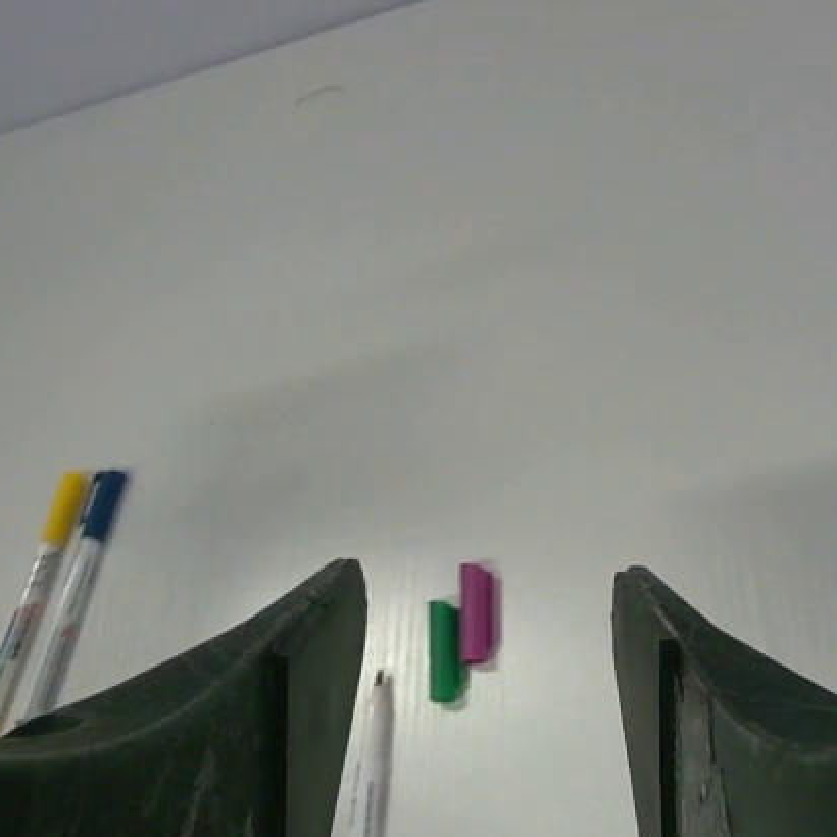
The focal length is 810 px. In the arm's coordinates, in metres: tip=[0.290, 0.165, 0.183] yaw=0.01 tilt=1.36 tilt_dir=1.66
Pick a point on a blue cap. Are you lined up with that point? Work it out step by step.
Blue cap: at (107, 484)
Spot straight below the gripper: (667, 731)
Error right in the picture ~ -0.288 m
Error up in the picture ~ 0.138 m
Picture right, in the arm's axes = (cos(yaw), sin(yaw)) = (cos(0.01), sin(0.01)) = (1.000, 0.010)
Picture up, in the arm's axes = (-sin(yaw), cos(yaw)) = (-0.010, 1.000)
Move = error right * picture right + error up * picture up = -0.288 * (1.000, 0.010) + 0.138 * (-0.010, 1.000) = (-0.289, 0.135) m
New position = tip + move = (0.290, 0.165) + (-0.289, 0.135) = (0.001, 0.300) m
Length of the move = sqrt((-0.289)**2 + 0.135**2) = 0.319 m
Lined up (within 0.02 m)? 0.319 >= 0.02, so no
